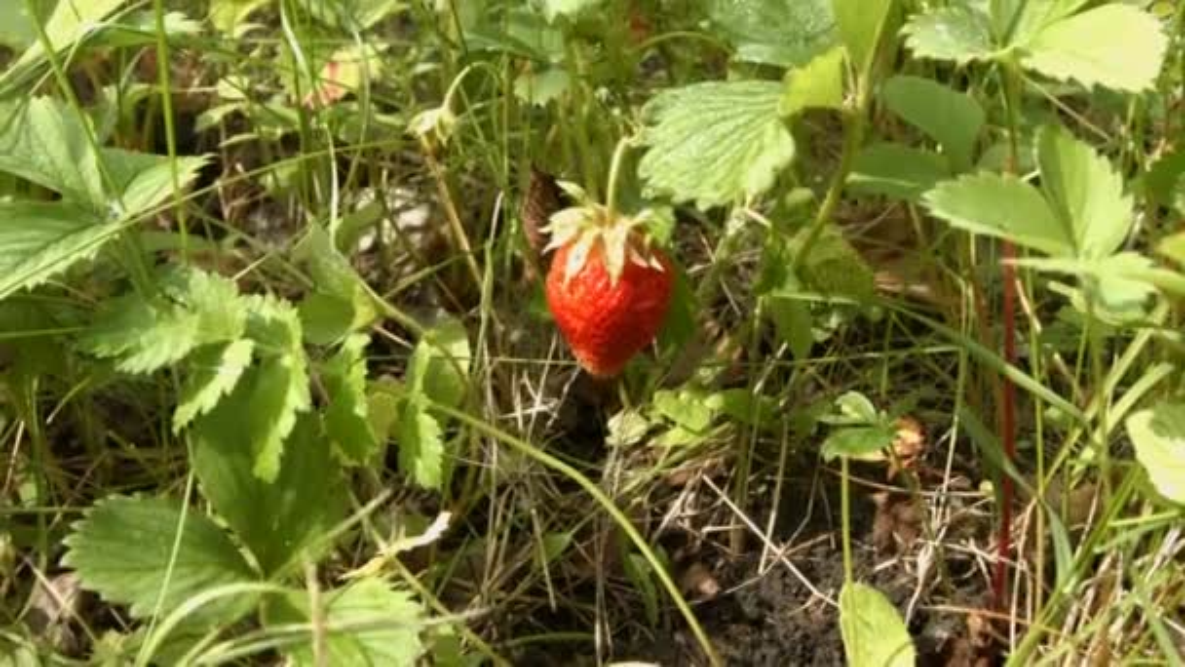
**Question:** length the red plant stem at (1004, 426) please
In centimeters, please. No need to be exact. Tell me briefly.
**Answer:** About 5 centimeters, I think.

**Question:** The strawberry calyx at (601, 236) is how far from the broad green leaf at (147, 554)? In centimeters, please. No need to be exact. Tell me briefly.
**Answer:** Just about 7 centimeters.

